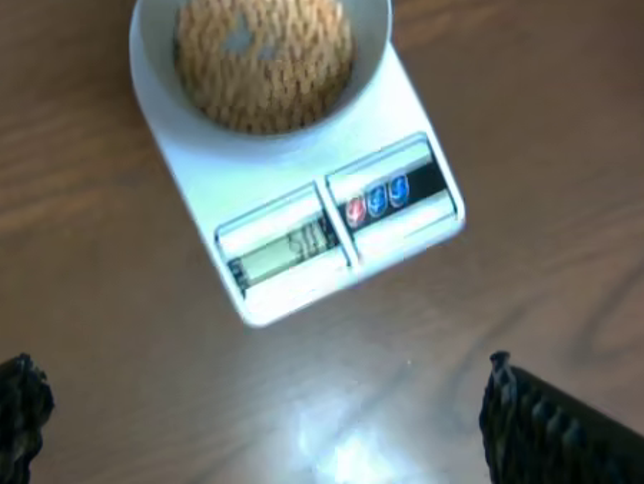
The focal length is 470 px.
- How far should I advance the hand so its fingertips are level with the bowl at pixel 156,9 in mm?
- 179 millimetres in the pointing direction.
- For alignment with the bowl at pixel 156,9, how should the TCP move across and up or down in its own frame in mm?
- 55 millimetres to the left and 68 millimetres up should do it.
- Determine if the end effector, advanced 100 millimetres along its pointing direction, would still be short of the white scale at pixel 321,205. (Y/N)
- Y.
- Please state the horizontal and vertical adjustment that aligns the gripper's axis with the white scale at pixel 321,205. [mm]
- The alignment correction needed for the white scale at pixel 321,205 in the gripper's frame is 31 millimetres to the right and 38 millimetres down.
